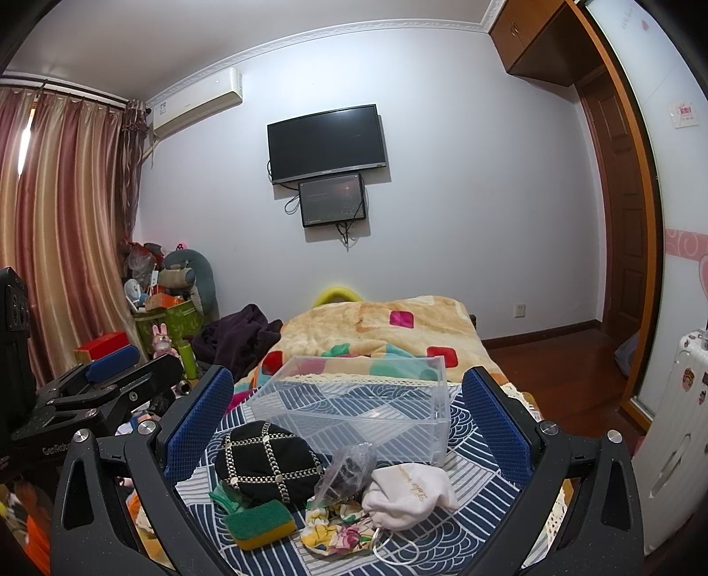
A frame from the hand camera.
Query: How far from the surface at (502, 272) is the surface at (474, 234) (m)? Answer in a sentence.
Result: From the surface at (474, 234) to the surface at (502, 272) it is 0.33 m.
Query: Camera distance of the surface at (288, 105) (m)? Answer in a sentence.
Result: In this image, the depth of the surface at (288, 105) is roughly 1.53 m.
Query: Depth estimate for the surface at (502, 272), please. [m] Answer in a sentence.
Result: Looking through the camera, the surface at (502, 272) is about 1.62 m away.
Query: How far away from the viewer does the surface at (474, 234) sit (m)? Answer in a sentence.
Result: Looking through the camera, the surface at (474, 234) is about 1.58 m away.
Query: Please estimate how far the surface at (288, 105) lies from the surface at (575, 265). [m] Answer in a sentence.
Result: In the real scene, the surface at (288, 105) and the surface at (575, 265) are separated by 2.38 m, point to point.
